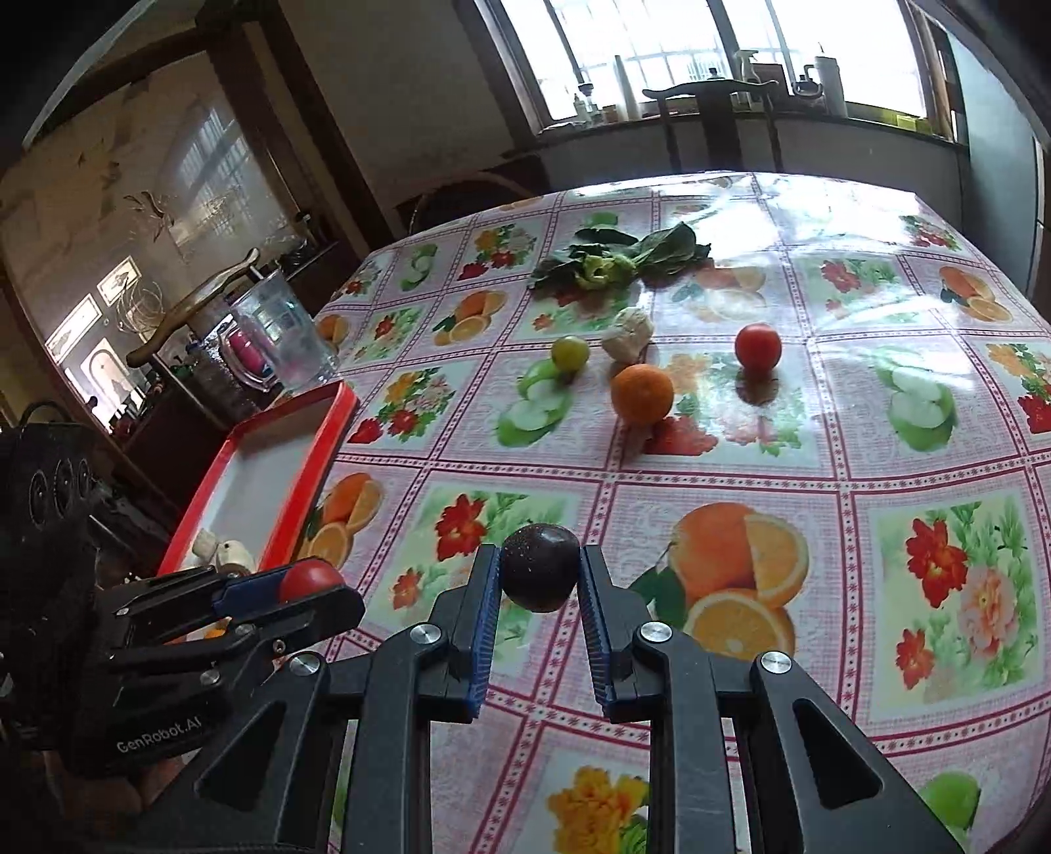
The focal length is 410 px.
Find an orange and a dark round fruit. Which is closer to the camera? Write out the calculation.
Orange: pixel (640, 393), depth ≈ 21.1 cm
Dark round fruit: pixel (538, 556), depth ≈ 11.4 cm
Depths: 11.4 < 21.1
Closer to the camera: dark round fruit
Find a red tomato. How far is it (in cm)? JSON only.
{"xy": [757, 345], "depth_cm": 21.0}
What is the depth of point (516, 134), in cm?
127.3
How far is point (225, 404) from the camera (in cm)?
71.0
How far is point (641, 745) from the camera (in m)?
0.120
